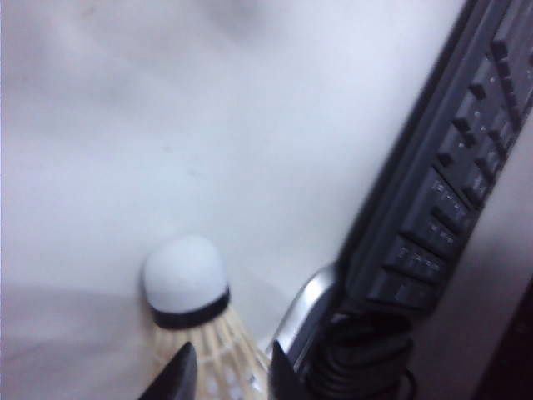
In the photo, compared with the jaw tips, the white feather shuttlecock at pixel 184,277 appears higher.
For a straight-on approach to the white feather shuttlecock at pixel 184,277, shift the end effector 18 mm left and 2 mm up.
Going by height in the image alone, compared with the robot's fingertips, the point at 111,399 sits lower.
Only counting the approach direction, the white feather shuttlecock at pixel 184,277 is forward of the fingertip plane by 23 mm.
